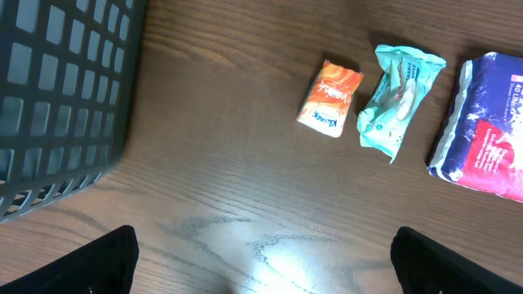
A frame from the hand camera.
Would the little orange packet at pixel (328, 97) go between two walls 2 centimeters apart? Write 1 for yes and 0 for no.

0

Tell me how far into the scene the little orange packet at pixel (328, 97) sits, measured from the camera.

285 millimeters.

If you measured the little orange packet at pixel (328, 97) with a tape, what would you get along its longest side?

73 millimeters.

